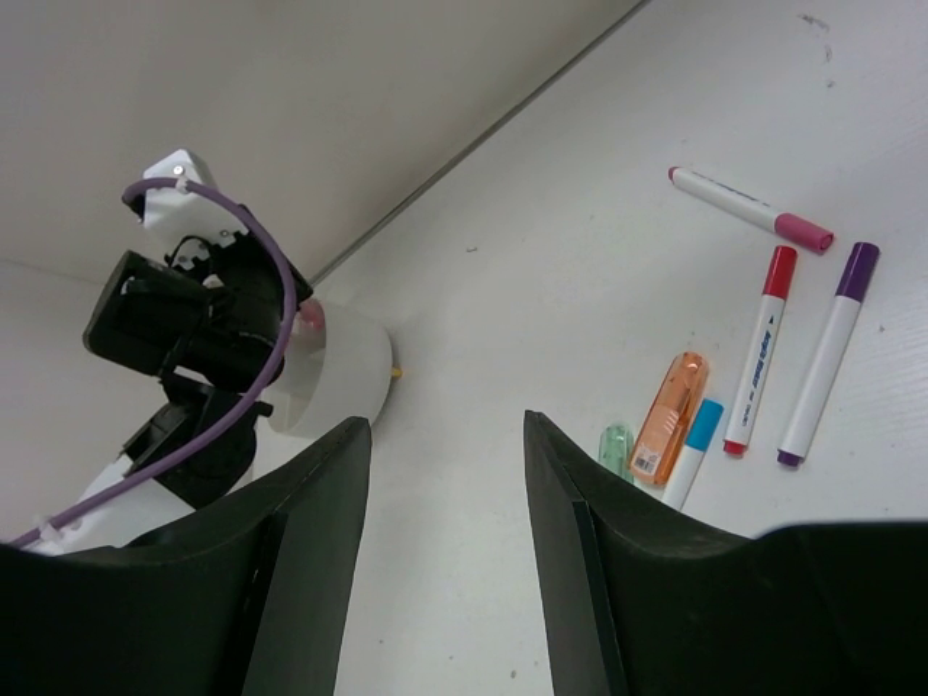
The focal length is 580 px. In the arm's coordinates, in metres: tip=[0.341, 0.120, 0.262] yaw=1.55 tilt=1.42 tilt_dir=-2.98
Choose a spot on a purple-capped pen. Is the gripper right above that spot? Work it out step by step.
Purple-capped pen: at (851, 289)
Spot straight below the gripper: (816, 521)
Gap right in the image ≈ 0.051 m
Gap up in the image ≈ 0.110 m
Image right, in the arm's axes = (cos(yaw), sin(yaw)) = (cos(1.55), sin(1.55)) = (0.021, 1.000)
Image up, in the arm's axes = (-sin(yaw), cos(yaw)) = (-1.000, 0.021)
Move = gap right × image right + gap up × image up = 0.051 × (0.021, 1.000) + 0.110 × (-1.000, 0.021) = (-0.109, 0.053) m
New position = tip + move = (0.341, 0.120) + (-0.109, 0.053) = (0.232, 0.173) m
Length of the move = √((-0.109)² + 0.053²) = 0.121 m
Lined up (within 0.02 m)? 0.121 ≥ 0.02, so no
